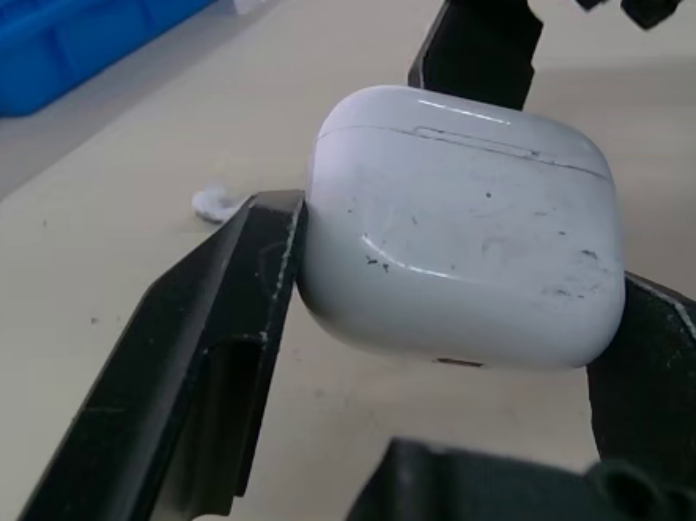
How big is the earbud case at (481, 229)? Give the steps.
Real span: about 4.5 cm
Edge pixels: (308, 208), (620, 247)
Apparent span = sqrt((620 - 308)^2 + (247 - 208)^2) = 314 px
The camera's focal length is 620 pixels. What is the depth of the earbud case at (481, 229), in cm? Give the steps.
Depth = focal length * real span / apparent span = 620 * 4.5 / 314 = 8.9 cm
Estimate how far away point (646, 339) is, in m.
0.08
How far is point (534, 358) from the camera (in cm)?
8.5
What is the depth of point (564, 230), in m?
0.09
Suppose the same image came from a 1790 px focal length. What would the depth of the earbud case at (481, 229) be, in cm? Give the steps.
Depth = focal length * real span / apparent span = 1790 * 4.5 / 314 = 25.7 cm
